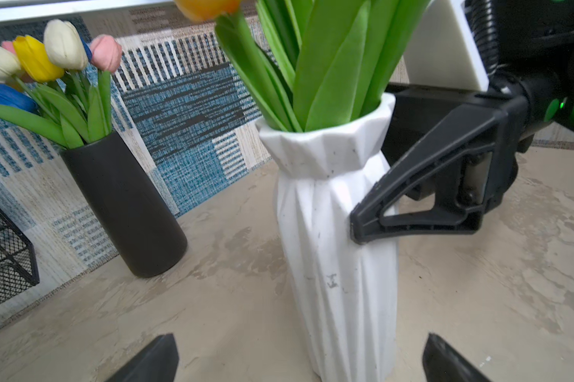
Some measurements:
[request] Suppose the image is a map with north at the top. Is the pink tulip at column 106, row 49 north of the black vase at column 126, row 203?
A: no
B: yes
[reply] B
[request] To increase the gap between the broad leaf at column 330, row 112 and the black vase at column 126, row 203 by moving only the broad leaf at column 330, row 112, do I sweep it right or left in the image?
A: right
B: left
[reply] A
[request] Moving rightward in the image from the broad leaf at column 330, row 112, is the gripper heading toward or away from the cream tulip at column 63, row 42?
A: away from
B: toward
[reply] A
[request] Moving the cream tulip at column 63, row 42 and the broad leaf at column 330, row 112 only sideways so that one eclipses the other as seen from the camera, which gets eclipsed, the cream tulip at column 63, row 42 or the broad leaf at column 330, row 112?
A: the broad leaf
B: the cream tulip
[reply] B
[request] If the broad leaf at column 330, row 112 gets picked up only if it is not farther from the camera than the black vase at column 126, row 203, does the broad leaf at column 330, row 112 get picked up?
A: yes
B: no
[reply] A
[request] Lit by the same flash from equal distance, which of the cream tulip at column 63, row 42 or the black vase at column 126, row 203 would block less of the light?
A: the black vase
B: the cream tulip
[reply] B
